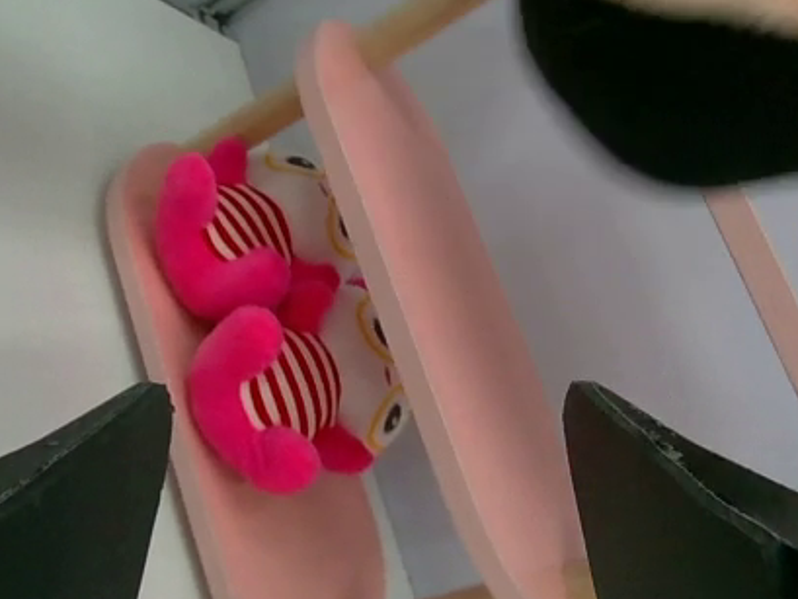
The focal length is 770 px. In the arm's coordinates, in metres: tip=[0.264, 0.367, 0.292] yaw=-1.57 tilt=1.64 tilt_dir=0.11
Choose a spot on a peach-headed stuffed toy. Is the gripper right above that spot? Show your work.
Peach-headed stuffed toy: at (293, 391)
Spot straight below the gripper: left of the image
Error right in the image ≈ 0.179 m
Error up in the image ≈ 0.213 m
Image right, in the arm's axes = (cos(yaw), sin(yaw)) = (cos(-1.57), sin(-1.57)) = (0.001, -1.000)
Image up, in the arm's axes = (-sin(yaw), cos(yaw)) = (1.000, 0.001)
Move = error right × image right + error up × image up = 0.179 × (0.001, -1.000) + 0.213 × (1.000, 0.001) = (0.213, -0.179) m
New position = tip + move = (0.264, 0.367) + (0.213, -0.179) = (0.477, 0.188) m
Distance to move = √(0.213² + (-0.179)²) = 0.278 m
Lined up (within 0.02 m)? 0.278 ≥ 0.02, so no
